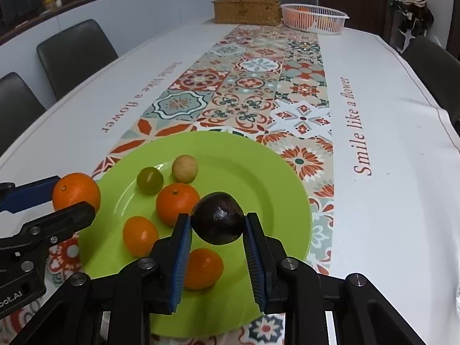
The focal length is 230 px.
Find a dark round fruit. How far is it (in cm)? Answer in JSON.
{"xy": [218, 217], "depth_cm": 11.0}
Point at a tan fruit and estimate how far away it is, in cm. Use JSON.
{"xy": [185, 168], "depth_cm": 23.0}
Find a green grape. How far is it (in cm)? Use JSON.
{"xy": [150, 180], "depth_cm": 22.5}
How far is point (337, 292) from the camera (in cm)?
6.4
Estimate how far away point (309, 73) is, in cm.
42.5
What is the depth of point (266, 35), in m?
0.64
